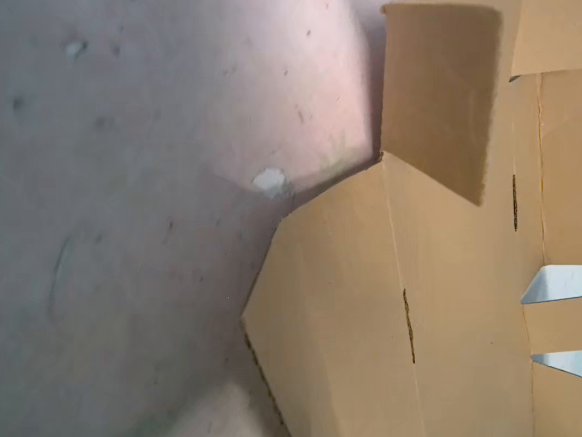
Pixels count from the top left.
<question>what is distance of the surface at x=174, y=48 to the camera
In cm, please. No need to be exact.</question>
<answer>10 cm</answer>
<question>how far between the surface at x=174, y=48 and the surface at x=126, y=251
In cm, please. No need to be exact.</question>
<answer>5 cm</answer>
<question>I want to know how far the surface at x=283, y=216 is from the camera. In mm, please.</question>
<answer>128 mm</answer>
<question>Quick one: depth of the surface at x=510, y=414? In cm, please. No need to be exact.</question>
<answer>26 cm</answer>
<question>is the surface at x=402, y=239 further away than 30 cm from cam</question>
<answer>No</answer>
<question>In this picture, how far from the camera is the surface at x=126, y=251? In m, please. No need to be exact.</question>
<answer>0.10 m</answer>
